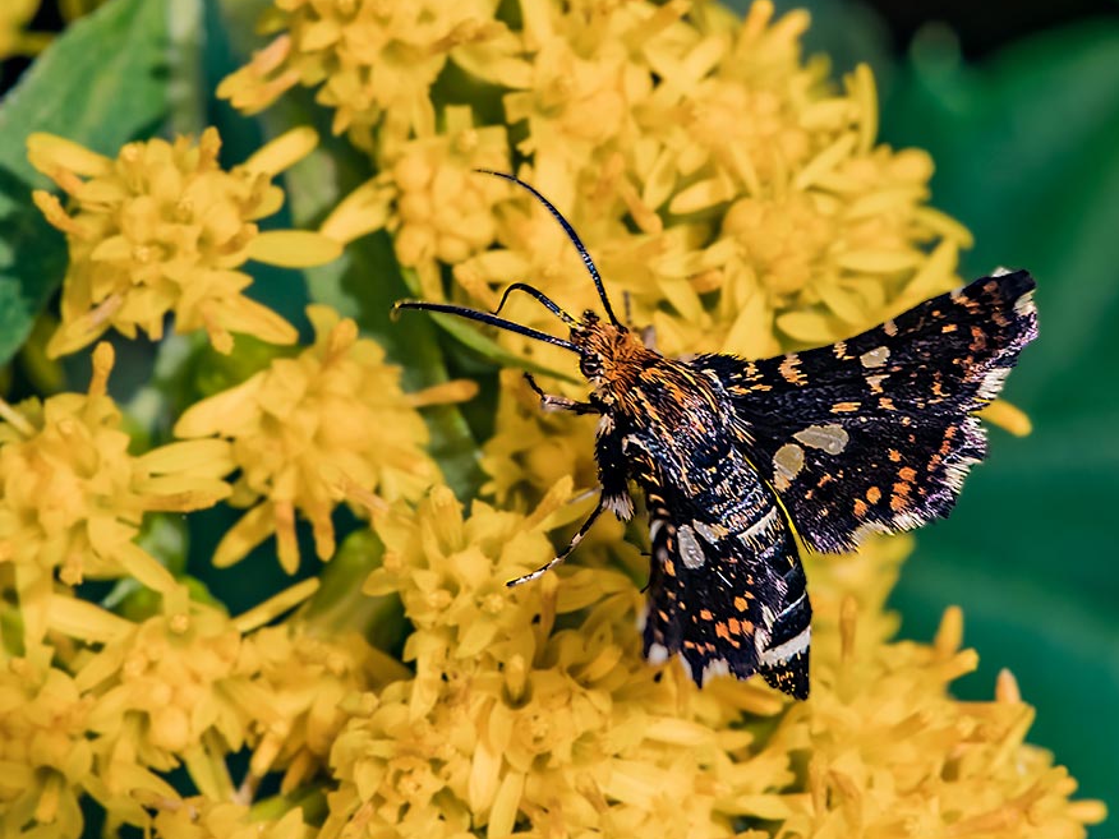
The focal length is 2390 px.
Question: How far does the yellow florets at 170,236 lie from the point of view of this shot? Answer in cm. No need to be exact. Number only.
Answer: 7

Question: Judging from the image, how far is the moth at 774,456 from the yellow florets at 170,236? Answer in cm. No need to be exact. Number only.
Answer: 2

